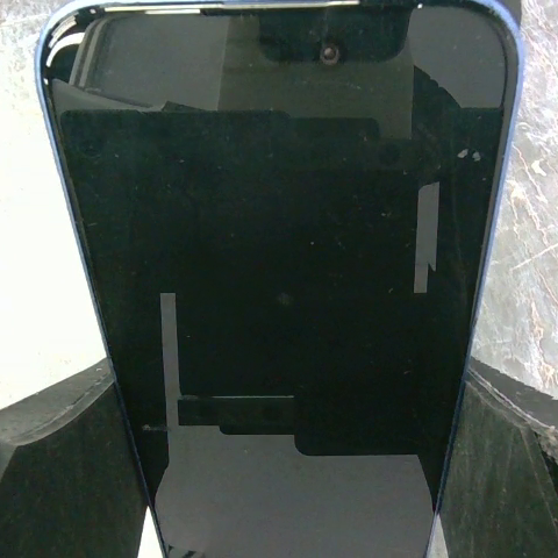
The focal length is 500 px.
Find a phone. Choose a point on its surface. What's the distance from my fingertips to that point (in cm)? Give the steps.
Where the fingertips would meet: pixel (292, 337), depth ≈ 15.0 cm
Phone: pixel (280, 133), depth ≈ 7.5 cm
Ahead = object depth − fingertip depth = 7.5 − 15.0 = -7.5 cm
Right of the fingertips ≈ -0.1 cm
Down from the fingertips ≈ -3.9 cm
Straight-line distance = √(ahead² + right² + down²) = √((-7.5)² + (-0.1)² + (-3.9)²) = 8.5 cm
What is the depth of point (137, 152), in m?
0.08
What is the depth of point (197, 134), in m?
0.07
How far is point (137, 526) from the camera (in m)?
0.12
